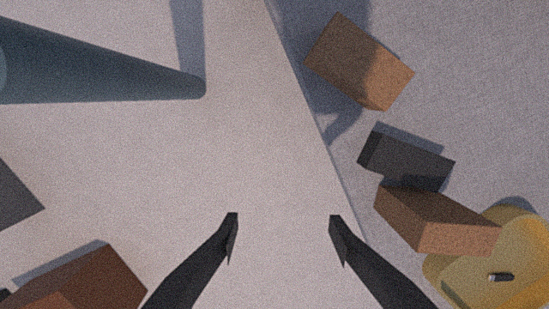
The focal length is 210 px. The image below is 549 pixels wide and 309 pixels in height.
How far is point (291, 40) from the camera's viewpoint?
0.209 metres

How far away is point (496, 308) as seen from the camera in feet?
1.019

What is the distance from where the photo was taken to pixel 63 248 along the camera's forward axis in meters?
0.986

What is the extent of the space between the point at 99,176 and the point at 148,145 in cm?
26.5

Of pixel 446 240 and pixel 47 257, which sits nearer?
pixel 446 240

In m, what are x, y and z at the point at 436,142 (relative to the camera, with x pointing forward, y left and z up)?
(0.243, -0.189, 0.014)

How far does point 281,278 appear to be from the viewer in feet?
3.533

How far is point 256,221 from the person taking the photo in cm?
98.4

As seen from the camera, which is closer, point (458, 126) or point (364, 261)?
point (364, 261)

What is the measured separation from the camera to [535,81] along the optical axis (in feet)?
0.749

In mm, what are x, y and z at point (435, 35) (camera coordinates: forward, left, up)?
(213, -164, 122)

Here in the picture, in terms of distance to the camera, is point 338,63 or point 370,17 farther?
point 370,17

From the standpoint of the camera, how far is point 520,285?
0.989 feet

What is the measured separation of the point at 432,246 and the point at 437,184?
0.256ft

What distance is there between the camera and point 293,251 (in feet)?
3.399

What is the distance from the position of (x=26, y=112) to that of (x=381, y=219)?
1269mm

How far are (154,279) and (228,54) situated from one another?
112.8cm
